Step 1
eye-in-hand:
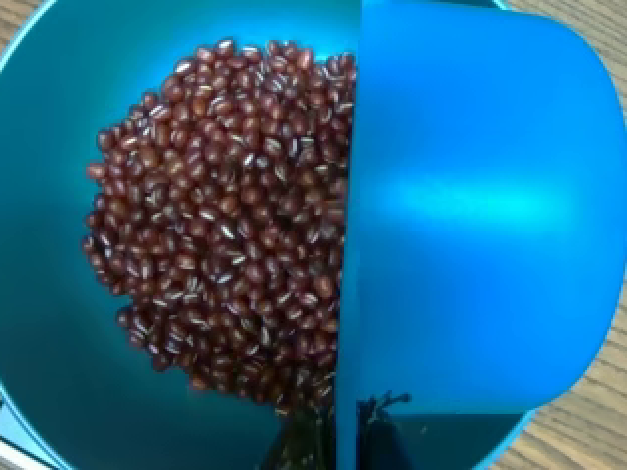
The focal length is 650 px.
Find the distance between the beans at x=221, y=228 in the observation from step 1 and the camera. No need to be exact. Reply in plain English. Around 21 centimetres.
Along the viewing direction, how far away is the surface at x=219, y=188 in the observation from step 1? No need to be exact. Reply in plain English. Somewhere near 21 centimetres.
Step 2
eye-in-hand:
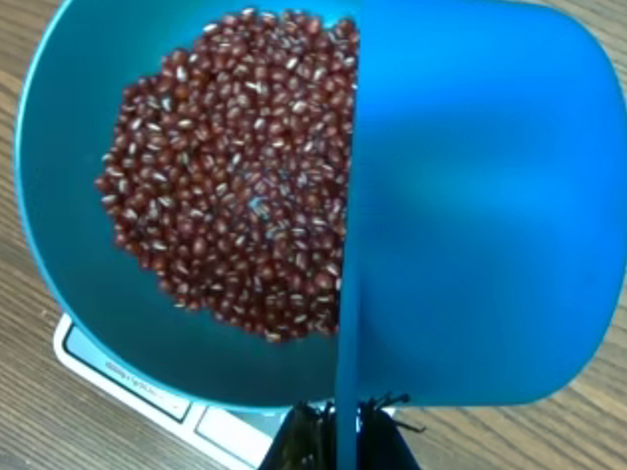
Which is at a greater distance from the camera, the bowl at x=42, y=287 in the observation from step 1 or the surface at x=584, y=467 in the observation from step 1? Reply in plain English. I think the surface at x=584, y=467 in the observation from step 1.
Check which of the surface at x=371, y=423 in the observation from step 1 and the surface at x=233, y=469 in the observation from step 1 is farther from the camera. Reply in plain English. That would be the surface at x=233, y=469 in the observation from step 1.
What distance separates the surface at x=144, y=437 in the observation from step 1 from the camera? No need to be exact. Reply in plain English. It's about 19 centimetres away.
